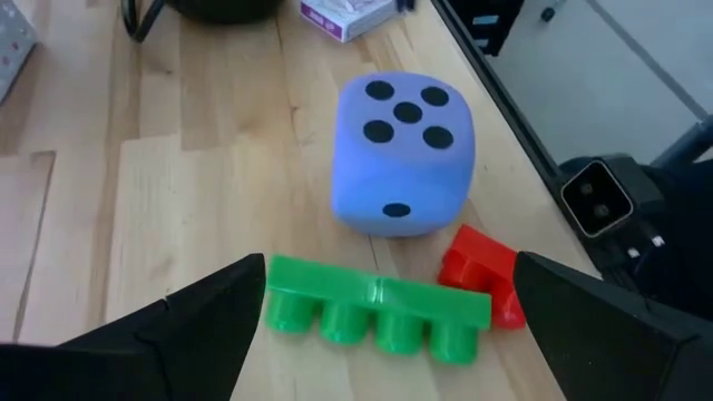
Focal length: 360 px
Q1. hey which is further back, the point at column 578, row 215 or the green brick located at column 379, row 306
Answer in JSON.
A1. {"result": "point at column 578, row 215"}

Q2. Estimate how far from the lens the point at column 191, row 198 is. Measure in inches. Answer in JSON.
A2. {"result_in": 10.1}

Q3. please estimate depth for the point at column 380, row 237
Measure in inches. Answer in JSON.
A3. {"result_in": 9.9}

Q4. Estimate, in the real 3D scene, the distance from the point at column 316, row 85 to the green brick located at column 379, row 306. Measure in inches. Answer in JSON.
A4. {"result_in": 8.4}

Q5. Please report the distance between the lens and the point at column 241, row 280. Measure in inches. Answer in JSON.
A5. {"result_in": 3.5}

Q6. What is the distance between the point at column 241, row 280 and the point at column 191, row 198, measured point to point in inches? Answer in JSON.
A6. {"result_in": 7.6}

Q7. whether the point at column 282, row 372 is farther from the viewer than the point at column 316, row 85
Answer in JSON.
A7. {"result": false}

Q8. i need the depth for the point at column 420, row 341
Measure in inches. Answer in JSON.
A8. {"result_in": 8.1}

